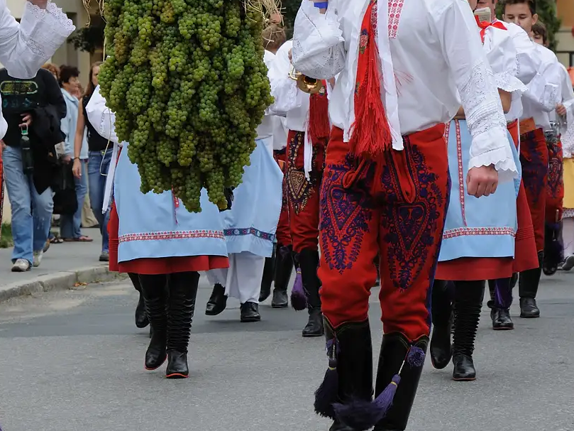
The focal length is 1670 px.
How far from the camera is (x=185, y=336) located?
8816 mm

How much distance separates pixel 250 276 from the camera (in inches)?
442

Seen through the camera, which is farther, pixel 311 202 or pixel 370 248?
pixel 311 202

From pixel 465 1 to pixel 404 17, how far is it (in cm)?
23

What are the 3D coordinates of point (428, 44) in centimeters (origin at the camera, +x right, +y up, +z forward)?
(52, 63, 611)

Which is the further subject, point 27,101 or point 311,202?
point 27,101

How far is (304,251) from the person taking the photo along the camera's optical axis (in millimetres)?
10458

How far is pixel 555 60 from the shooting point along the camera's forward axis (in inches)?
459

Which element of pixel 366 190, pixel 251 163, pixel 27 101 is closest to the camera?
pixel 366 190

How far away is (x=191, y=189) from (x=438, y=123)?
110 centimetres

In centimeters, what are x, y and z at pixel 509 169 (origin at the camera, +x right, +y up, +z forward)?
(80, 17, 601)

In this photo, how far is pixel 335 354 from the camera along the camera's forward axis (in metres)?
6.24

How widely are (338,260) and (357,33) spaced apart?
839 mm

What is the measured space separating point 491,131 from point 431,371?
121 inches

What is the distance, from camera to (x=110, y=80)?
682cm

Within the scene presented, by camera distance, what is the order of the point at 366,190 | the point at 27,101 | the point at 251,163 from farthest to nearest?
1. the point at 27,101
2. the point at 251,163
3. the point at 366,190

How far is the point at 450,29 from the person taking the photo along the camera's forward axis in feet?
19.9

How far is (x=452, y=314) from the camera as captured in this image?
8.87m

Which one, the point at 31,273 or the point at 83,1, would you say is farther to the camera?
the point at 31,273

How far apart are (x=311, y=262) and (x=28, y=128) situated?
200 inches

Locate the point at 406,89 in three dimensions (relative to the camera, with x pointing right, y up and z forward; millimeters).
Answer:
(440, 463, 6128)

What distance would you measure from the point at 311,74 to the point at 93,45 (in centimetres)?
2414

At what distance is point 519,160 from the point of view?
9835 millimetres
